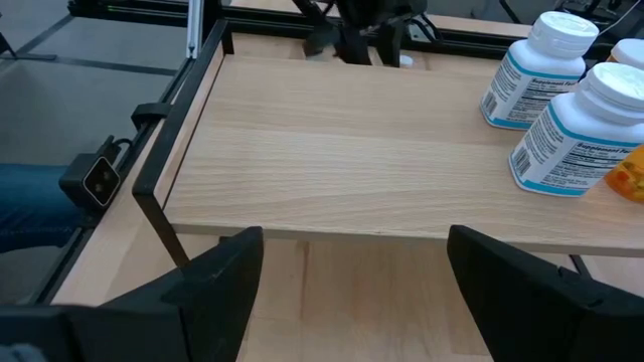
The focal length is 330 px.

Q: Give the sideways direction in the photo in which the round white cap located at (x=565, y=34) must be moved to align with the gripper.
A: left
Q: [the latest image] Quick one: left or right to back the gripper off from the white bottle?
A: left
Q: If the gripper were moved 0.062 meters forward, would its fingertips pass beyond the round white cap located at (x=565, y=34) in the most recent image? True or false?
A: false
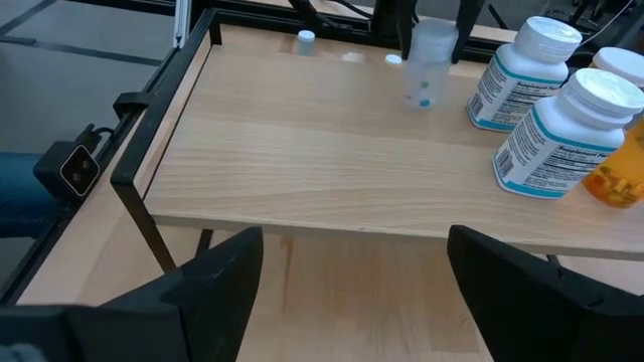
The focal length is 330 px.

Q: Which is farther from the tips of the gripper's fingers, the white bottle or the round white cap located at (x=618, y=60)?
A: the round white cap
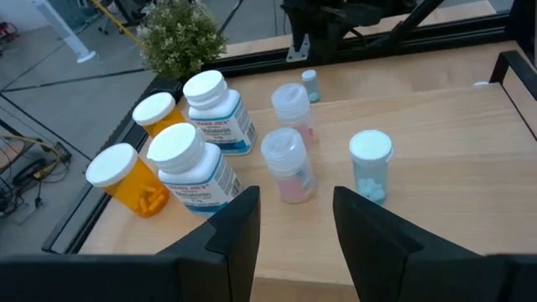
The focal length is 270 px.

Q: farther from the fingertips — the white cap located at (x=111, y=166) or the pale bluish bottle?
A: the white cap
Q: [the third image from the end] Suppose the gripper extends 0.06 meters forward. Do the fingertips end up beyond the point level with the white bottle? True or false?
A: false
